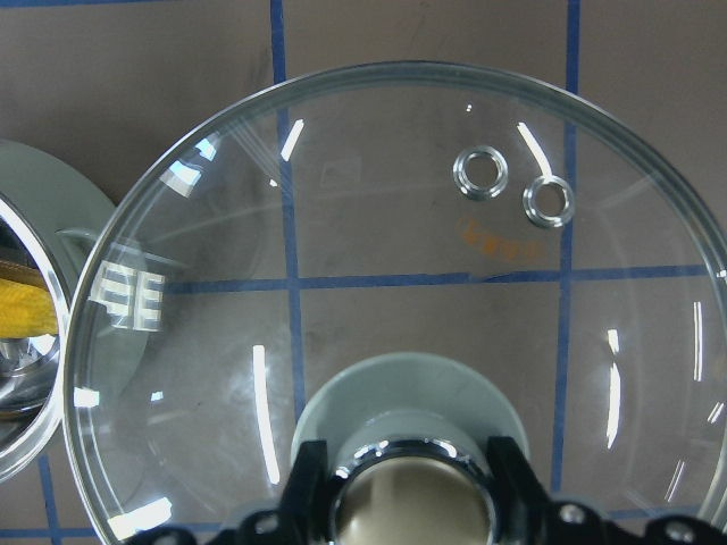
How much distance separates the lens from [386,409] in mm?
149

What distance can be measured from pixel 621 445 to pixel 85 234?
47.8 centimetres

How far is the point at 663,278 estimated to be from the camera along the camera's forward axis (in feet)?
1.484

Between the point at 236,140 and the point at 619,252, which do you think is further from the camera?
the point at 619,252

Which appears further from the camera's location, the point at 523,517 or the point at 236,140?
the point at 236,140

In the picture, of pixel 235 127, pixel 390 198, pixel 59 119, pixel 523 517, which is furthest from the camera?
pixel 59 119

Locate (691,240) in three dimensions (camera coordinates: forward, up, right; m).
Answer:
(0.174, 0.010, 0.107)

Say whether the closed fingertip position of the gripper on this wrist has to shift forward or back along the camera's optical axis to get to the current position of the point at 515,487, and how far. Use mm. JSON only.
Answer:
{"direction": "back", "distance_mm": 33}

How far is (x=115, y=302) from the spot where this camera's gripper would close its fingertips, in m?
0.122

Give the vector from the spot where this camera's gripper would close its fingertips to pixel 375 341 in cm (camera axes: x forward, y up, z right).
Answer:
(29.7, -0.3, -0.6)

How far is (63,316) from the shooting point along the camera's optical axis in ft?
1.072

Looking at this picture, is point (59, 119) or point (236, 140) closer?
point (236, 140)

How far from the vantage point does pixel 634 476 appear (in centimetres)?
48.8

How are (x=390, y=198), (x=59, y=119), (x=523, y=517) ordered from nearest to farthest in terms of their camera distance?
(x=523, y=517) → (x=390, y=198) → (x=59, y=119)

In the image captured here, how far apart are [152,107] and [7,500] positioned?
39.9 cm

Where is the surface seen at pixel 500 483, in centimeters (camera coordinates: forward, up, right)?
(13.9, -5.7, 3.4)

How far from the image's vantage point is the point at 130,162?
44.0 cm

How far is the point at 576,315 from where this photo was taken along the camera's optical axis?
1.522 ft

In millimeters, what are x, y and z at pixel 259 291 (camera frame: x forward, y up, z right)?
(436, -18, -92)

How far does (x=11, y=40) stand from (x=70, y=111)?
71mm

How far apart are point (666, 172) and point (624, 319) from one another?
1.099 ft

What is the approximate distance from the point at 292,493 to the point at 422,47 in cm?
38.4

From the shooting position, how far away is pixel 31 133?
1.430 feet

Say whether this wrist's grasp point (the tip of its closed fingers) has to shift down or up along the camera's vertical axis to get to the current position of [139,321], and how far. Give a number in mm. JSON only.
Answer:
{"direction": "up", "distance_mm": 39}

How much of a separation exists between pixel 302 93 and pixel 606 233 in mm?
346

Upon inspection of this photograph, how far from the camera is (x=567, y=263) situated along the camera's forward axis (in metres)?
0.456

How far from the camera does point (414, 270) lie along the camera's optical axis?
0.459 m
